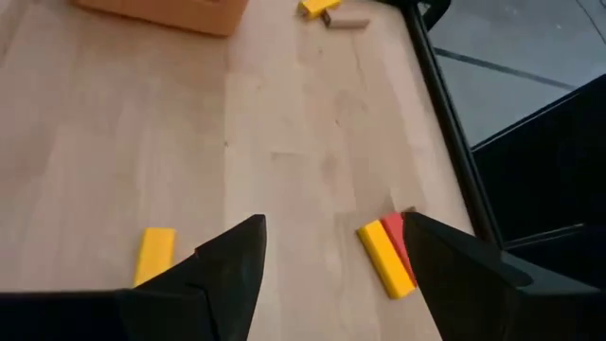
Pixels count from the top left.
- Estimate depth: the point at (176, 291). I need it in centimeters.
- 5.6 centimeters
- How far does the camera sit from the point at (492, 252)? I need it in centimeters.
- 7.0 centimeters
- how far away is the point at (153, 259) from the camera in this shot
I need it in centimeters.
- 22.7 centimeters
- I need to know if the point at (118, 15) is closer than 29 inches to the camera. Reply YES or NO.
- YES
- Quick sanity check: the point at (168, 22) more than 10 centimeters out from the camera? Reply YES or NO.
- YES
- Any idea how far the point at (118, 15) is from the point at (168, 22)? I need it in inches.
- 1.9 inches
